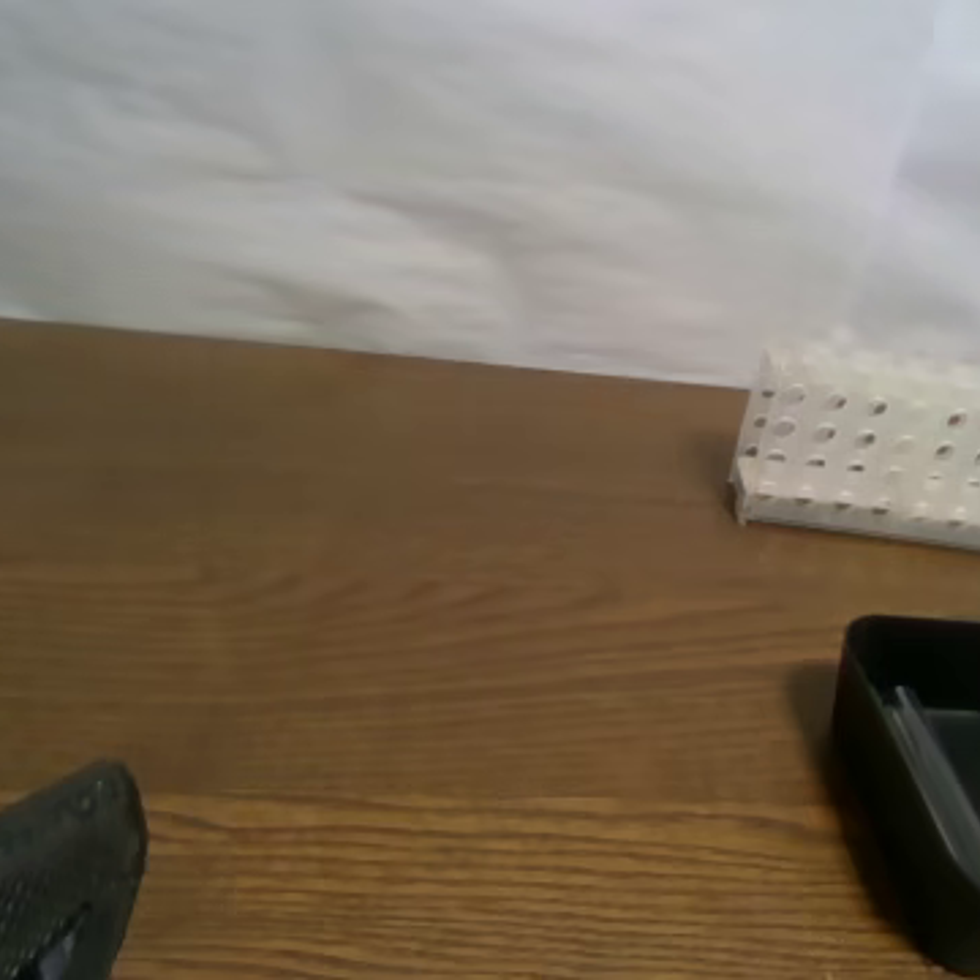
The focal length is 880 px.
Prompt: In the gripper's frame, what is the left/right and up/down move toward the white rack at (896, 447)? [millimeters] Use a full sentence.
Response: To center the white rack at (896, 447) on the tool axis, the gripper moves 168mm to the right and 117mm down.

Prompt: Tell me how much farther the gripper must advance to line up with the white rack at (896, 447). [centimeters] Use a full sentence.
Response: In the gripper's forward direction, the gap from the tips to the white rack at (896, 447) measures 37.5cm.

